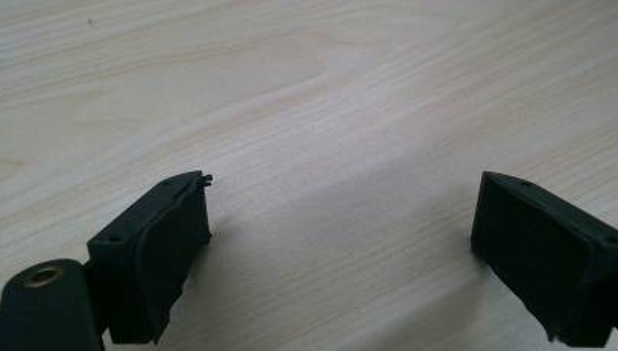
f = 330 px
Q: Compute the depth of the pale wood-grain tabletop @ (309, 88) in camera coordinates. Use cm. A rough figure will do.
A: 13 cm.
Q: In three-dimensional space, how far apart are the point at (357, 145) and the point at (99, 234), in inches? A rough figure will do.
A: 3 in.
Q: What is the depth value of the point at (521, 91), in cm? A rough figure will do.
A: 13 cm.
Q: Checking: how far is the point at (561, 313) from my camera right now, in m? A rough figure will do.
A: 0.06 m.
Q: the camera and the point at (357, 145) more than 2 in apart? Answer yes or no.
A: Yes.
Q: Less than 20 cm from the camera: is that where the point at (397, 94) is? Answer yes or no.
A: Yes.
